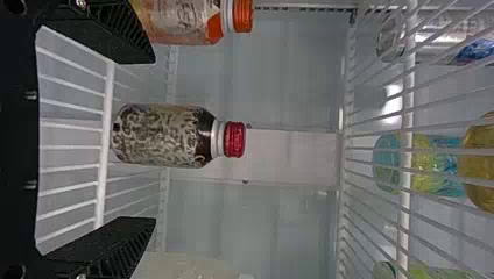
is the cap at 233,140 thinner than 0.01 m across
=> no
What's the overall length of the cap at 233,140?
=> 0.035 m
How long does the dark bottle measure from end to end?
=> 0.128 m
Before I pick it up, is the dark bottle wider than 0.097 m?
=> no
